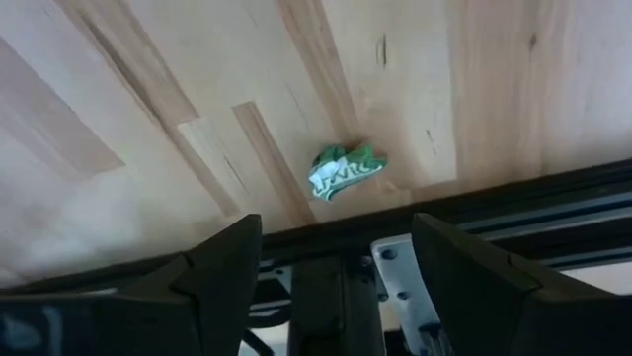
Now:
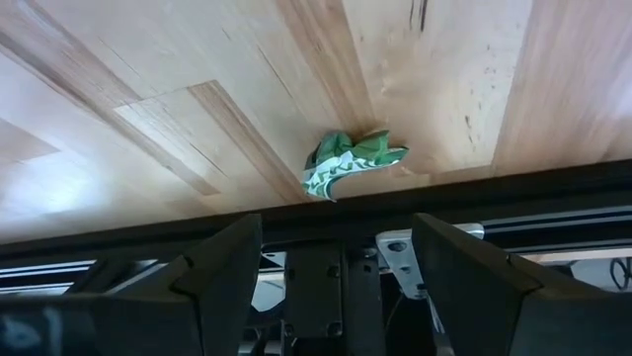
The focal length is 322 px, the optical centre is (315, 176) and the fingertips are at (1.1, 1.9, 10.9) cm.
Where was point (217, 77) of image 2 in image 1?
[254, 99]
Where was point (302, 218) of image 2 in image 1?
[307, 235]
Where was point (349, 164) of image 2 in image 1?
[344, 170]
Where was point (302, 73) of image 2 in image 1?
[310, 95]
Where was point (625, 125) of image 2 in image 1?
[544, 137]
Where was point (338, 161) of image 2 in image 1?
[336, 166]
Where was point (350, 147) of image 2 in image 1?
[344, 154]
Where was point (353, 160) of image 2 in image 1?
[347, 165]
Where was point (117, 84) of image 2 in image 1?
[184, 102]
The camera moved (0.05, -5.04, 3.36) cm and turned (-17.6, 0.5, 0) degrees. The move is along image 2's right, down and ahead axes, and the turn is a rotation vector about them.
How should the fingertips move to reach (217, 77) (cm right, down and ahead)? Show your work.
In image 1: (254, 99)
Lens distortion: small
Without the rotation = (254, 99) rotated by (17.6, -0.5, 0) degrees = (243, -18)
Parallax in y = -18 − 77 = -95 px
Pixels from centre = -18 − 176 = -194 px
Depth = (focal length × move down − pixels from centre × move ahead) ÷ parallax = (322 × (-5.04) − (-194) × 3.36) ÷ (-95) = (-1622.88 − (-651.84)) ÷ (-95) = -971.04 ÷ (-95) = 10.2 cm
Right of the camera = (x − centre x) × depth ÷ focal length = (217 − 315) × 10.2 ÷ 322 = -3.1 cm
Down from the camera = (y − centre y) × depth ÷ focal length = (77 − 176) × 10.2 ÷ 322 = -3.1 cm
From the fingertips = (right, down, depth) − fingertips = (-3.1, -3.1, 10.2) − (1.1, 1.9, 10.9) = (-4.2, -5.0, -0.7) cm
If I closed now, would that point be between the fingertips? no
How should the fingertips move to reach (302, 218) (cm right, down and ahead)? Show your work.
In image 1: (307, 235)
Lens distortion: small
Without the rotation = (307, 235) rotated by (17.6, -0.5, 0) degrees = (304, 135)
Parallax in y = 135 − 218 = -83 px
Pixels from centre = 135 − 176 = -41 px
Depth = (focal length × move down − pixels from centre × move ahead) ÷ parallax = (322 × (-5.04) − (-41) × 3.36) ÷ (-83) = (-1622.88 − (-137.76)) ÷ (-83) = -1485.12 ÷ (-83) = 17.9 cm
Right of the camera = (x − centre x) × depth ÷ focal length = (302 − 315) × 17.9 ÷ 322 = -0.7 cm
Down from the camera = (y − centre y) × depth ÷ focal length = (218 − 176) × 17.9 ÷ 322 = 2.3 cm
From the fingertips = (right, down, depth) − fingertips = (-0.7, 2.3, 17.9) − (1.1, 1.9, 10.9) = (-1.8, 0.4, 7.0) cm
If I closed now, would that point be between the fingertips? no
